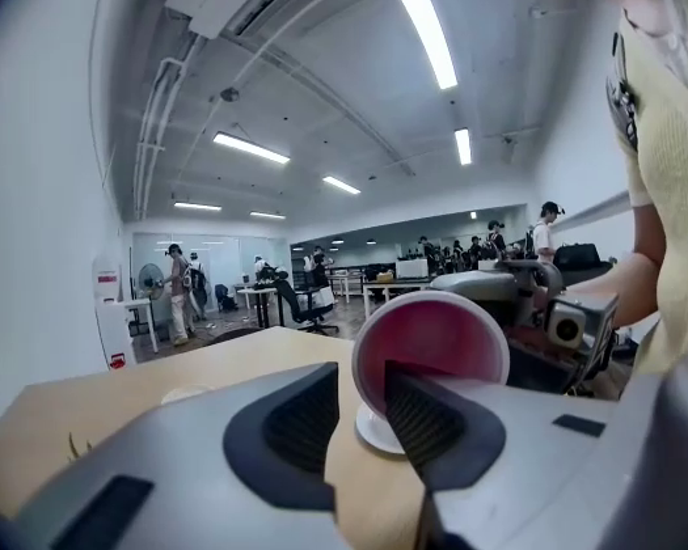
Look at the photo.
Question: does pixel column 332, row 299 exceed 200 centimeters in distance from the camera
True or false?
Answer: true

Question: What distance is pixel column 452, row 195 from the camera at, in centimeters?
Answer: 449.0 centimeters

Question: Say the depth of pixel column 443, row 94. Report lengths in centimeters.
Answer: 215.5 centimeters

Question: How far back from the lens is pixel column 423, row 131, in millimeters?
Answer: 3128 millimeters

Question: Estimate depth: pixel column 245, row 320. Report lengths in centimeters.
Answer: 412.4 centimeters

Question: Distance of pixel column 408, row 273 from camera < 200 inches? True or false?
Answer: true

